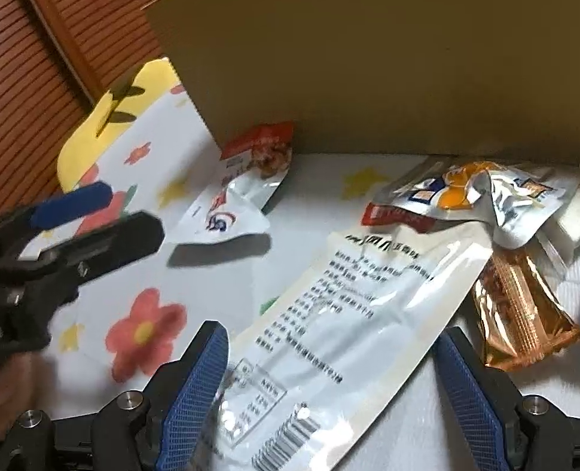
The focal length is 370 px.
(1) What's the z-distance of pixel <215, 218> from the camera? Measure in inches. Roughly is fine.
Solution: Around 8 in.
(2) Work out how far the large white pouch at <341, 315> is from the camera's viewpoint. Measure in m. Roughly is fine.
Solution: That's 0.13 m.
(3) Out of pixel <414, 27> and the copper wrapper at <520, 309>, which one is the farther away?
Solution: Pixel <414, 27>, by depth.
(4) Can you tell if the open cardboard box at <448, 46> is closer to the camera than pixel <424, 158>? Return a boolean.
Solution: true
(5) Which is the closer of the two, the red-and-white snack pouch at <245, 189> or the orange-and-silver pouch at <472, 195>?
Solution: The orange-and-silver pouch is in front.
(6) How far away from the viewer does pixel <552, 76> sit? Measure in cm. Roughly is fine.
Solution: It's about 11 cm away.
